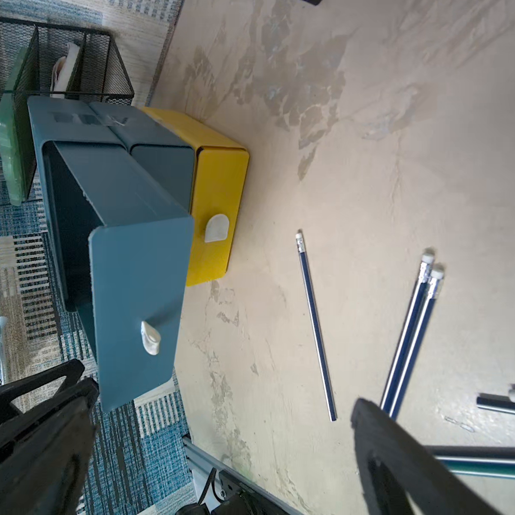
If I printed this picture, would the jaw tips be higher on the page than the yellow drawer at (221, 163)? Nope
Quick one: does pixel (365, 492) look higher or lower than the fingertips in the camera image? Lower
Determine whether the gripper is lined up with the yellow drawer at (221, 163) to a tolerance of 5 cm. Yep
